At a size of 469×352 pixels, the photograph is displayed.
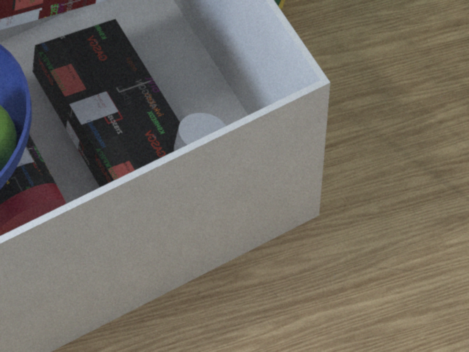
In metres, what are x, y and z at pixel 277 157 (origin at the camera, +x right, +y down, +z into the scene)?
(0.033, -0.015, 1.214)

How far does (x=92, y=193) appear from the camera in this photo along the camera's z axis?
1114 millimetres

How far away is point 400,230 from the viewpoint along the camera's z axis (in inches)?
52.86

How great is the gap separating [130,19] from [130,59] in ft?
0.259

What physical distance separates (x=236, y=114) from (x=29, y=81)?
0.190 metres

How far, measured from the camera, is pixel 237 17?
128.3 cm

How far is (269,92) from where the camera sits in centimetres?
129.8

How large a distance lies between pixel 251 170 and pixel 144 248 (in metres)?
0.105

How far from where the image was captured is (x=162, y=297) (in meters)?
1.316

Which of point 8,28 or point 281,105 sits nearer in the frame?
point 281,105

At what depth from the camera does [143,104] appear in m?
1.353

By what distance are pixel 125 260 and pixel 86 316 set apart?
76mm

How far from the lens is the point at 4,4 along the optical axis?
1.216 metres

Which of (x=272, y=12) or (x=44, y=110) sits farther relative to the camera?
(x=44, y=110)

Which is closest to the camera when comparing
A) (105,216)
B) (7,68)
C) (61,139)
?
(105,216)

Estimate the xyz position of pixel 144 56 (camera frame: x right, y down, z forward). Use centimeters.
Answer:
(-8.2, -10.9, 142.5)

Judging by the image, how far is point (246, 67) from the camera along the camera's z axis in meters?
1.328
